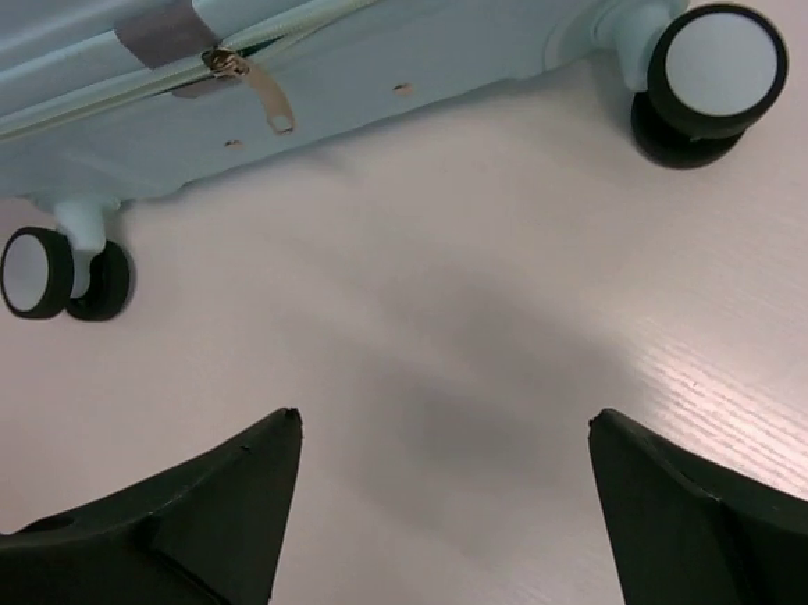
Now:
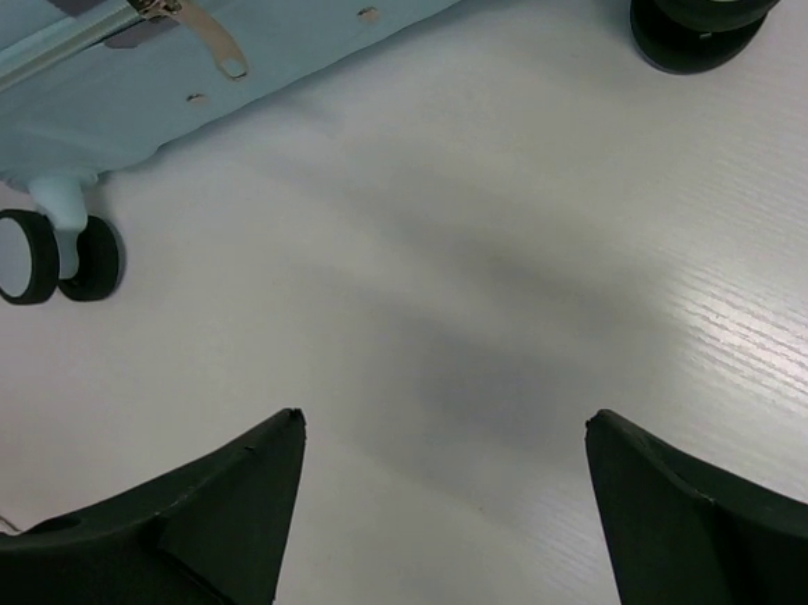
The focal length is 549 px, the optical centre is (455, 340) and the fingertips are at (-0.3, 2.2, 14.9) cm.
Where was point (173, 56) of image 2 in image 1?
[225, 107]
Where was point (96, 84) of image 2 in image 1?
[150, 124]
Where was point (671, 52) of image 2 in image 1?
[664, 149]
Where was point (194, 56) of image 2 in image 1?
[245, 110]
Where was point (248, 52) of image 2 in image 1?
[296, 111]
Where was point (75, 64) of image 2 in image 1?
[138, 106]
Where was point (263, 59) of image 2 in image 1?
[308, 118]
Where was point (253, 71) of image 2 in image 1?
[298, 128]
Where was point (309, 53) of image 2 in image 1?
[344, 116]
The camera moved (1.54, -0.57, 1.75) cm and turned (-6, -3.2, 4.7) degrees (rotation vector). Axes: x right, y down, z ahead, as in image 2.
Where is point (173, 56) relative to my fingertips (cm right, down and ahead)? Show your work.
Same point in image 1: (225, 107)
Lens distortion: small
With the camera's turn undone = (225, 107) rotated by (6, 3.2, -4.7) degrees = (229, 62)
Disparity in x = 229 − 173 = 56 px
Pixels from centre = 229 − 455 = -226 px
Depth = (focal length × move right − pixels from centre × move ahead) / disparity = (549 × 1.54 − (-226) × 1.75) / 56 = (845.46 − (-395.5)) / 56 = 1240.96 / 56 = 22.2 cm
Right of the camera ≈ -11.6 cm
Down from the camera ≈ -11.7 cm
Offset = (right, down, depth) − fingertips = (-11.6, -11.7, 22.2) − (-0.3, 2.2, 14.9) = (-11.3, -13.9, 7.3) cm
Between the fingers? no
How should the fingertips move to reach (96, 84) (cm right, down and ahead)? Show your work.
Same point in image 1: (150, 124)
Lens distortion: small
With the camera's turn undone = (150, 124) rotated by (6, 3.2, -4.7) degrees = (157, 88)
Disparity in x = 157 − 96 = 61 px
Pixels from centre = 157 − 455 = -298 px
Depth = (focal length × move right − pixels from centre × move ahead) / disparity = (549 × 1.54 − (-298) × 1.75) / 61 = (845.46 − (-521.5)) / 61 = 1366.96 / 61 = 22.4 cm
Right of the camera ≈ -14.8 cm
Down from the camera ≈ -10.7 cm
Offset = (right, down, depth) − fingertips = (-14.8, -10.7, 22.4) − (-0.3, 2.2, 14.9) = (-14.5, -12.9, 7.5) cm
Between the fingers? no
